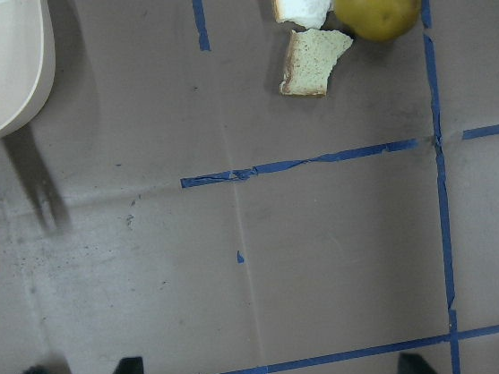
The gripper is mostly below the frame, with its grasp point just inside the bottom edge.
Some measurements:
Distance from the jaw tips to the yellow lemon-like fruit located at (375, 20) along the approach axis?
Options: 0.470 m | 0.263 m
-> 0.263 m
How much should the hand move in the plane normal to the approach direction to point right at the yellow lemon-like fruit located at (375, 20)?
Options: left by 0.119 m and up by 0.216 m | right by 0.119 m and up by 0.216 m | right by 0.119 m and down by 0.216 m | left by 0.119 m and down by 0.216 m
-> right by 0.119 m and up by 0.216 m
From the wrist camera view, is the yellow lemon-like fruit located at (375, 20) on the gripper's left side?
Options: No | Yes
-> No
